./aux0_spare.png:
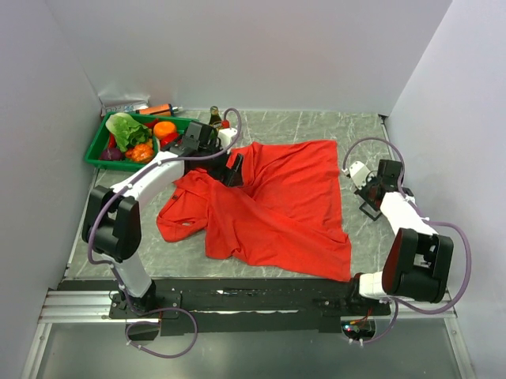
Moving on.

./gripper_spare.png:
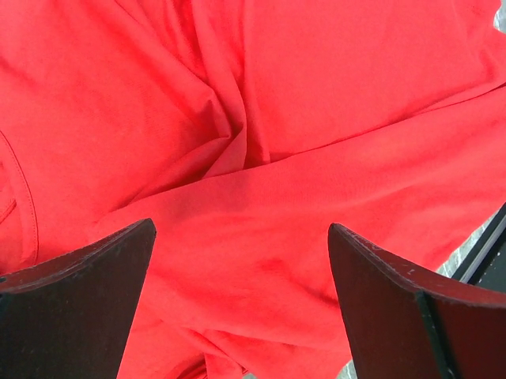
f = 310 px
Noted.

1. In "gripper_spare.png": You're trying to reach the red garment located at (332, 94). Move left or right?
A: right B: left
A
